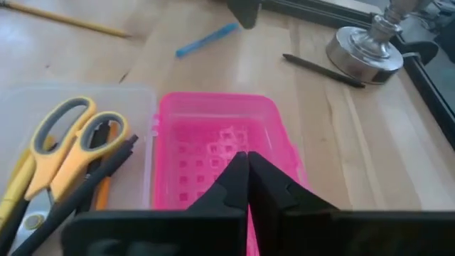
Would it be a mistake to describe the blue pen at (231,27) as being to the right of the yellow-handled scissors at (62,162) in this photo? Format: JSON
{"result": "no"}
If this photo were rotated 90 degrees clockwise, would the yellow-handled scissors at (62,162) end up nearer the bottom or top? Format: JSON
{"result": "top"}
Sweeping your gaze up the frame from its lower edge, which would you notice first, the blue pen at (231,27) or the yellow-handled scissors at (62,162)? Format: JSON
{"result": "the yellow-handled scissors"}
